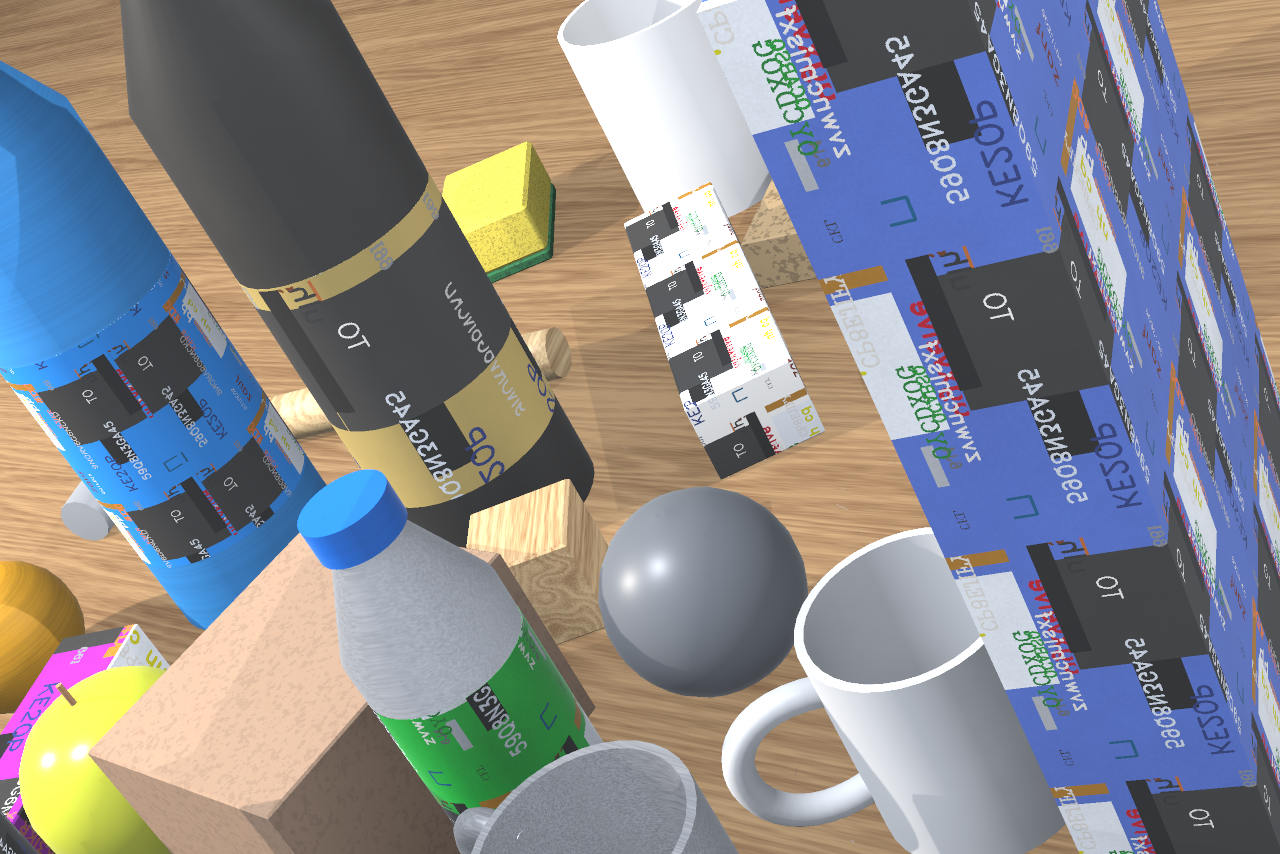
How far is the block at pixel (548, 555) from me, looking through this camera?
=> About 0.692 metres.
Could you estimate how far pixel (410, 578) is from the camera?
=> About 0.543 metres.
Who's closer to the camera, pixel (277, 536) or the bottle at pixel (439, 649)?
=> The bottle at pixel (439, 649).
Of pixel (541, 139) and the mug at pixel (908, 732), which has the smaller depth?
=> The mug at pixel (908, 732).
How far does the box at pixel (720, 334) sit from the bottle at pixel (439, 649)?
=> About 0.270 metres.
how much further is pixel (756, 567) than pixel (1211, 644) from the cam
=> About 0.173 metres.
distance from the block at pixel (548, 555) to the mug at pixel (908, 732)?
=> About 0.213 metres.
